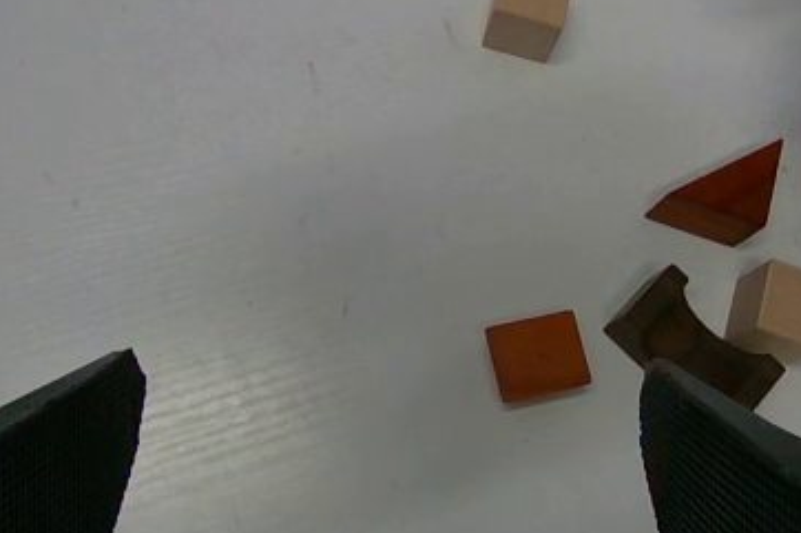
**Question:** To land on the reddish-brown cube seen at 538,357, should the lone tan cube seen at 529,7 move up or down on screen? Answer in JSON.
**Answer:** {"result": "down"}

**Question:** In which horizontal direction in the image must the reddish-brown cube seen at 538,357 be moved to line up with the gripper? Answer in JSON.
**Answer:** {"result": "left"}

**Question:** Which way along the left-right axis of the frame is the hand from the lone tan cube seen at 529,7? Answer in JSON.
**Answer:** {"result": "left"}

